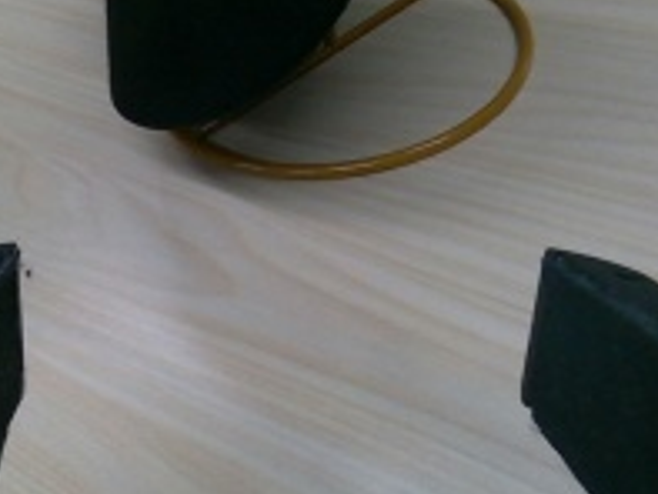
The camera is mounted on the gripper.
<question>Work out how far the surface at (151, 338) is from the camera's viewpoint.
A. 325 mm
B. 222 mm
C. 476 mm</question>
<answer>B</answer>
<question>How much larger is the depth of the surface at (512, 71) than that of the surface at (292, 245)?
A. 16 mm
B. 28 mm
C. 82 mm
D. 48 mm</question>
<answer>D</answer>
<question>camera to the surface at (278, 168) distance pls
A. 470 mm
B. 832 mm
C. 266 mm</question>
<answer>C</answer>
